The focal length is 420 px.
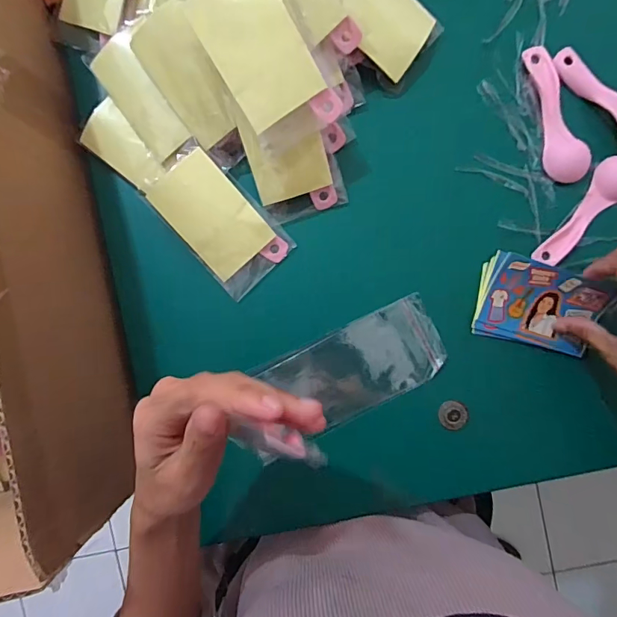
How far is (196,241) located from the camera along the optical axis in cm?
34.2

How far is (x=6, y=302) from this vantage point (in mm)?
236

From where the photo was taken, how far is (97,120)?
33.9 cm

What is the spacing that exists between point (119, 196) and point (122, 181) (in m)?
0.013

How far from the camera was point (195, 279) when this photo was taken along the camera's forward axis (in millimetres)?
348

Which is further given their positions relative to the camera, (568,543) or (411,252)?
(568,543)

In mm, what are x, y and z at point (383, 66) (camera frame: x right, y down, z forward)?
(59, -193, 344)

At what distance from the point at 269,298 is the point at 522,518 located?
119.6cm

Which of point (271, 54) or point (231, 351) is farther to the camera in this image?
point (231, 351)

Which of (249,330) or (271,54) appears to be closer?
(271,54)

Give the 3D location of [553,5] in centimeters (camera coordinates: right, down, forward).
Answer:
(20.1, -24.8, 36.2)

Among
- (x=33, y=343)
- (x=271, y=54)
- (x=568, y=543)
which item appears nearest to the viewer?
(x=33, y=343)

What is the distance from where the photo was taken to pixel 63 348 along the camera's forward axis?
28.0 cm

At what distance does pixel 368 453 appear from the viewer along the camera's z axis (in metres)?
0.354

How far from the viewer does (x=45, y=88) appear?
33.3cm

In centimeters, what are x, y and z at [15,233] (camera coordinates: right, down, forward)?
(-18.4, -4.7, 25.7)

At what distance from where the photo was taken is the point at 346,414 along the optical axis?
356 mm

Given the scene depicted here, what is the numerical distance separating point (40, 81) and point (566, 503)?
1.351 metres

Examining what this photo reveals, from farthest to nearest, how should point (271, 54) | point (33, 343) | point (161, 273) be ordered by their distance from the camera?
1. point (161, 273)
2. point (271, 54)
3. point (33, 343)

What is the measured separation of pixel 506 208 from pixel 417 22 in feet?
0.541

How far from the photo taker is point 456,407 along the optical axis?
35.1cm

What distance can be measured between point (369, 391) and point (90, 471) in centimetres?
22.0

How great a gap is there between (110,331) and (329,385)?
190 millimetres
